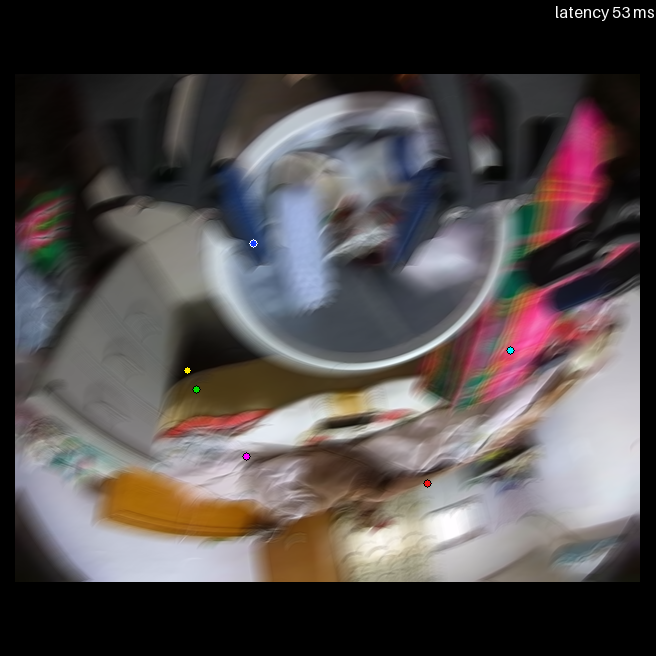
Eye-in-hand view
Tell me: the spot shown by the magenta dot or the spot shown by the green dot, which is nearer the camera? The spot shown by the green dot
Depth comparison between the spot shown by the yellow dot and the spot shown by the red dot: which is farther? The spot shown by the red dot
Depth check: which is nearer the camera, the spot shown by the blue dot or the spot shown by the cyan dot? The spot shown by the blue dot
